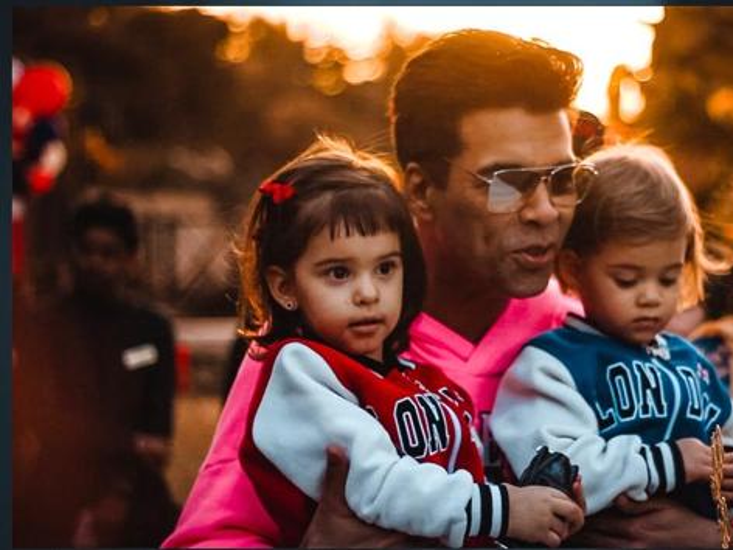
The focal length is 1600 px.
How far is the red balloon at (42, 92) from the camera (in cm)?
699.6
